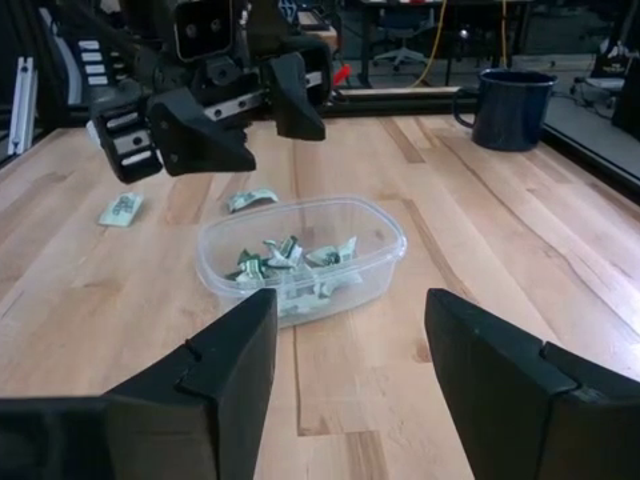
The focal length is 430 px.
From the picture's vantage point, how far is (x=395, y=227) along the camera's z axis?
12.58 inches

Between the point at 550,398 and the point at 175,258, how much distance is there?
13.80 inches

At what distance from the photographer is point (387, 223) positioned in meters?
0.329

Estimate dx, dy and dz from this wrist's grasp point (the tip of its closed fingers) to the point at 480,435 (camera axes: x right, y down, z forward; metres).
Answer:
(0.019, 0.019, -0.029)

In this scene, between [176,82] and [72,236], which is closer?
[176,82]

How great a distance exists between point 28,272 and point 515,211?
1.478 feet

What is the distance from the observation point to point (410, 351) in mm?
282

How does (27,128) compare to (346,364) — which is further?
(27,128)

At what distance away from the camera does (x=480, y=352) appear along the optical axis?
0.079 m

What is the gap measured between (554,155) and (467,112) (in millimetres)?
190

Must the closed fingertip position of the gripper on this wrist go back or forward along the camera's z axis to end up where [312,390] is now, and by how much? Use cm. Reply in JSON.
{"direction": "forward", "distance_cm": 14.8}

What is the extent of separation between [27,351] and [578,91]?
13.504 feet

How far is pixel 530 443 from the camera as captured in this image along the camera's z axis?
0.065m

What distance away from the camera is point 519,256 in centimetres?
36.8

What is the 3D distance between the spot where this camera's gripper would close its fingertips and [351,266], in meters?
0.183

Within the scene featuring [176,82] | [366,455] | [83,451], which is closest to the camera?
[83,451]

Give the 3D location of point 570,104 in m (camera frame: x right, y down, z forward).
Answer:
(1.955, -1.057, 3.337)

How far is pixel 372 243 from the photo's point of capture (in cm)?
35.8

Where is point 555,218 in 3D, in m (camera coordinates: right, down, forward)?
(0.232, -0.022, 0.422)

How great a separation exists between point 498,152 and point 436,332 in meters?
0.533

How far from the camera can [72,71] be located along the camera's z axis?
2.169ft

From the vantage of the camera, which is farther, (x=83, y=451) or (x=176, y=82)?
(x=176, y=82)

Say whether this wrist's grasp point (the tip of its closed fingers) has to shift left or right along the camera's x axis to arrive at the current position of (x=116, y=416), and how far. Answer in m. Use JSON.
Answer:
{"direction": "left", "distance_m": 0.028}

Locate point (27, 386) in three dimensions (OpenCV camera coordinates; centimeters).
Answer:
(-17.7, 8.8, 26.0)

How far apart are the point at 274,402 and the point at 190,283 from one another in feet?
0.442

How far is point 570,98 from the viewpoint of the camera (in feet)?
11.361

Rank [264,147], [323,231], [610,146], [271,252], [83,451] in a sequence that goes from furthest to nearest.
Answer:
[610,146] → [264,147] → [323,231] → [271,252] → [83,451]
